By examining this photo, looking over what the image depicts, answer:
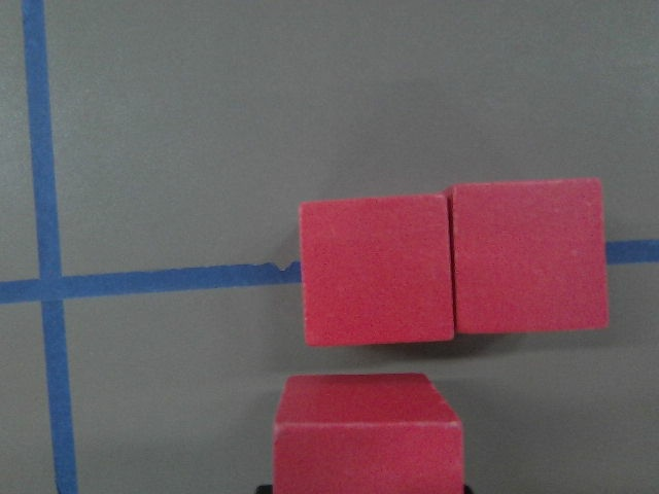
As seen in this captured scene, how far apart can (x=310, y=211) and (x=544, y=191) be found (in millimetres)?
80

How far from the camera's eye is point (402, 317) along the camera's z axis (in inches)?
6.42

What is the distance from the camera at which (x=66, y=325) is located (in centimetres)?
21.4

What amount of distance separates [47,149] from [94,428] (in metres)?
0.127

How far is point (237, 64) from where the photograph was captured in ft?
0.700

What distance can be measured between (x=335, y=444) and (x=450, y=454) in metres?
0.032

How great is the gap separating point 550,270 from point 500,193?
3.1cm

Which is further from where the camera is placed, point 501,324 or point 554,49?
point 554,49

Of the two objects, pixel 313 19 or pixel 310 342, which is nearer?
pixel 310 342

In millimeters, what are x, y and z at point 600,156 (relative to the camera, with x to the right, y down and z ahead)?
(120, -41, 211)

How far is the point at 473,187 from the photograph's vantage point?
163mm

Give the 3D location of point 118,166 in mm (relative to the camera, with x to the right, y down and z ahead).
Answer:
(-94, -37, 214)

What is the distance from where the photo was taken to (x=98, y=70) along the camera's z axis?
214 millimetres

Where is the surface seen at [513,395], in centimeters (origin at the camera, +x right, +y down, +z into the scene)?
(8.1, 6.5, 21.1)

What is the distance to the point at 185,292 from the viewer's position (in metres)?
0.214

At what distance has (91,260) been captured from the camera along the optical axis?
21.4 cm

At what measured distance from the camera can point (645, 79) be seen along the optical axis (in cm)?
21.0

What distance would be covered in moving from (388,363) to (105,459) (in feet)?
0.441

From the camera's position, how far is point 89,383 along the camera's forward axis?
21.4cm

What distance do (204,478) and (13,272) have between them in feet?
0.414

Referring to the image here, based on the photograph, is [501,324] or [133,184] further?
[133,184]
